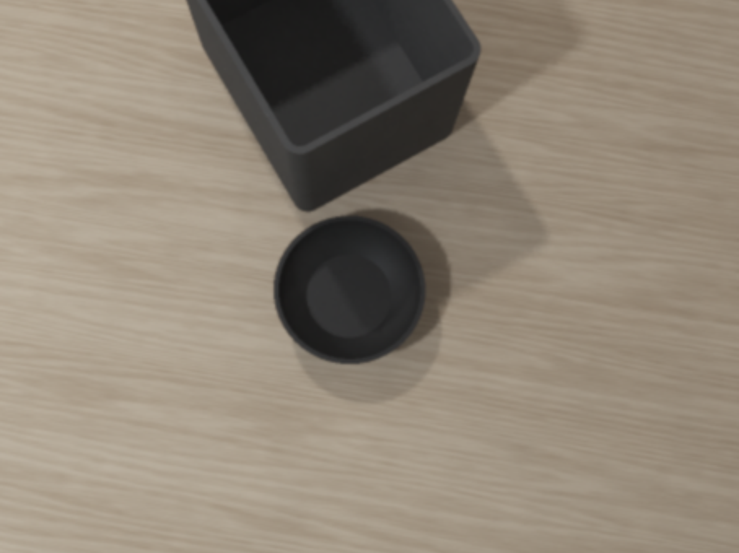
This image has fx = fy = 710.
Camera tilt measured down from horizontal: 76°
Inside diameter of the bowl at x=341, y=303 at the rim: 89 mm
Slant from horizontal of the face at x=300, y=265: 48°
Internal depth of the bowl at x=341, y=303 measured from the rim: 22 mm
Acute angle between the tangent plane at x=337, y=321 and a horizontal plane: 0°
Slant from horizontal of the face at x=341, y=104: 0°
